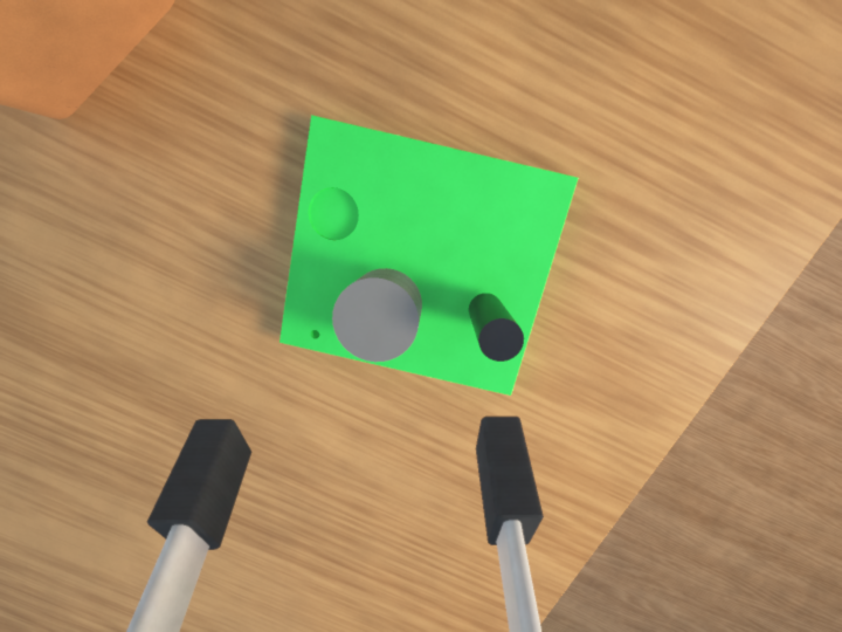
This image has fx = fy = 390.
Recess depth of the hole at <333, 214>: 0.5 centimetres
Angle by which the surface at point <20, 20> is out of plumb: 0°
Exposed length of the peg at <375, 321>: 4.1 centimetres
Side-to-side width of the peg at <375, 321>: 4.6 centimetres
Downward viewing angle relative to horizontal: 76°
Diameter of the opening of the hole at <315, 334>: 0.6 centimetres
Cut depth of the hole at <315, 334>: 0.4 centimetres
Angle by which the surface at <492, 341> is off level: 0°
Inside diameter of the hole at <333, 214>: 3.1 centimetres
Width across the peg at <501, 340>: 2.1 centimetres
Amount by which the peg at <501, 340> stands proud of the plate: 6.4 centimetres
